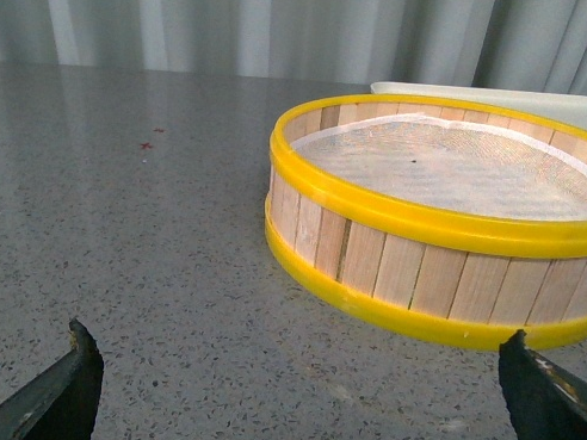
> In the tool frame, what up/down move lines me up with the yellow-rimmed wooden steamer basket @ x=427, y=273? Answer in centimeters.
4.4 down
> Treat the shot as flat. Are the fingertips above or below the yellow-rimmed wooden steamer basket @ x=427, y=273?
below
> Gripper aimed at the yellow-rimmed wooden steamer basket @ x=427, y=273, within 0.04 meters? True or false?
false
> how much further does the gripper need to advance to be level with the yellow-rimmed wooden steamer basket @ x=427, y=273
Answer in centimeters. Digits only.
9.9
